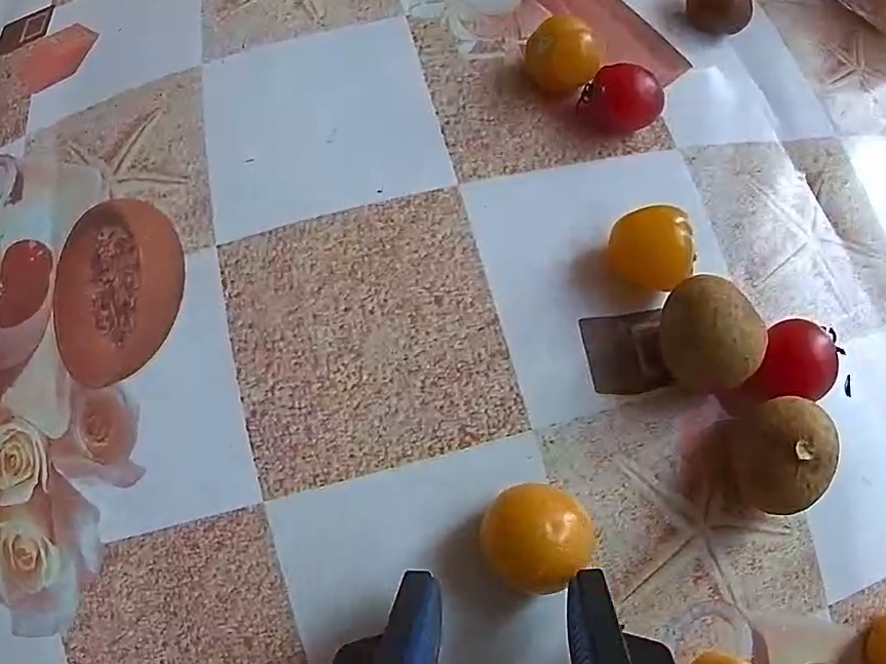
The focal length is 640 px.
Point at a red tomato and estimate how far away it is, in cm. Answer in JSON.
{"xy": [797, 357], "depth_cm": 13.8}
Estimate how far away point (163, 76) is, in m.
0.151
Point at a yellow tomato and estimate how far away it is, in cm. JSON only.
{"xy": [535, 537], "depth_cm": 12.4}
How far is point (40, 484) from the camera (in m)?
0.129
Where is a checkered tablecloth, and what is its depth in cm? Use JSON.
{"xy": [335, 116], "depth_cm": 15.4}
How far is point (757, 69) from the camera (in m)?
0.174
